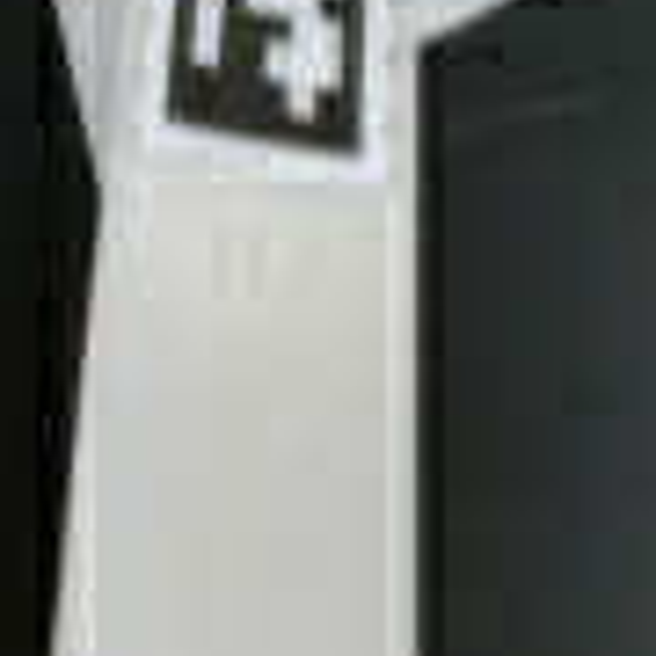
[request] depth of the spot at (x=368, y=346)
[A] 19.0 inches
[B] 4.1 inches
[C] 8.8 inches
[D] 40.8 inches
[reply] B
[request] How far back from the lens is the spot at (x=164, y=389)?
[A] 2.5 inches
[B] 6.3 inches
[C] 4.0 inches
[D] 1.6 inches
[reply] C
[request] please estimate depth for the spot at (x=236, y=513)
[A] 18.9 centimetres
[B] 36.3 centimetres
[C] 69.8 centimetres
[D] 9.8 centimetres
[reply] D
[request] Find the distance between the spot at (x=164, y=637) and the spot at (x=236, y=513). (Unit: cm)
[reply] 0.9 centimetres.
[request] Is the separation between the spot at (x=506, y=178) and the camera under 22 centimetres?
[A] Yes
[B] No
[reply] A
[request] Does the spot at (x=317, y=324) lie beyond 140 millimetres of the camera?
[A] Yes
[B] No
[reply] B
